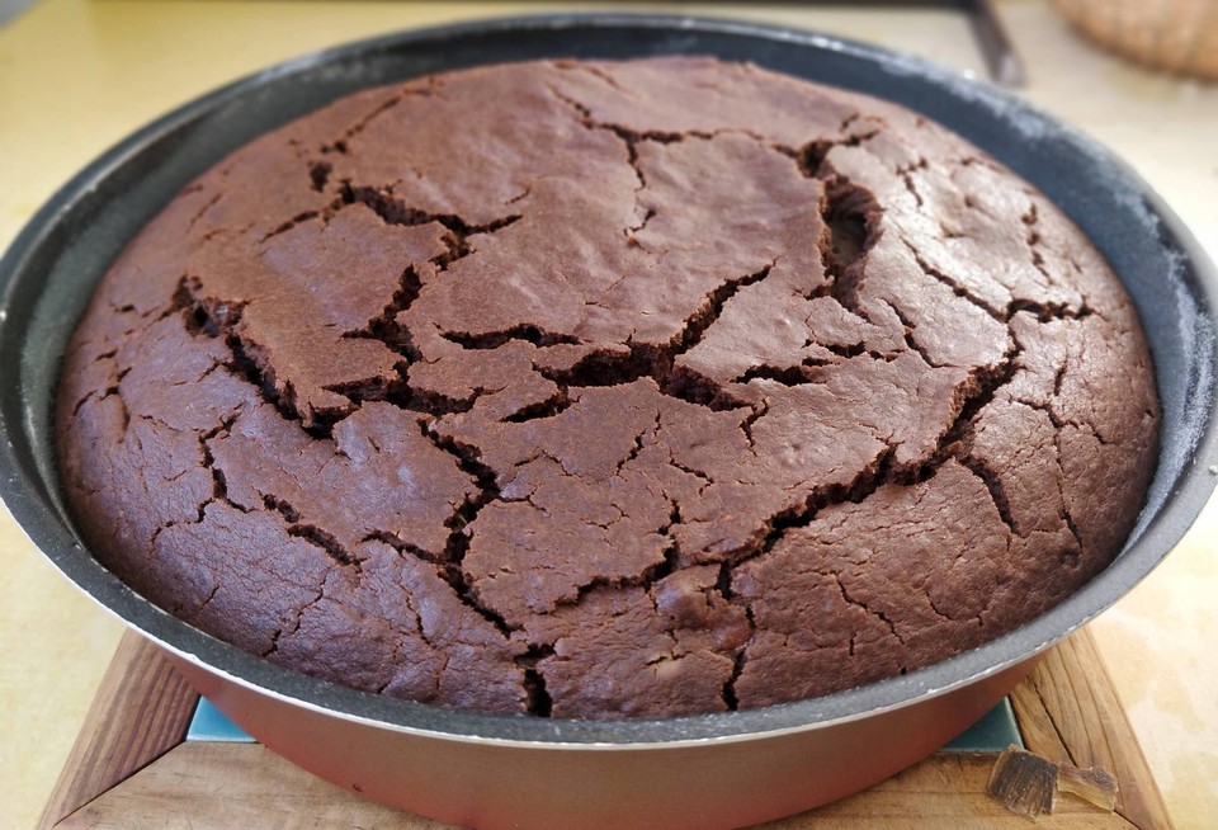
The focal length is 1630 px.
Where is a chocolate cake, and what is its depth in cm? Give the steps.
Pixel: (605, 394)
Opposite edges: (65, 394), (1153, 386)
Size in the image = √((1153 − 65)² + (394 − 386)²) = 1088 px
Real size ≈ 23.5 cm
Depth = focal length × real size ÷ size in the image = 1630 × 23.5 ÷ 1088 = 35.2 cm
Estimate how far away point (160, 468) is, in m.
0.35
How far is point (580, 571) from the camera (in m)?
0.32
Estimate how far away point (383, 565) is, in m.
0.33
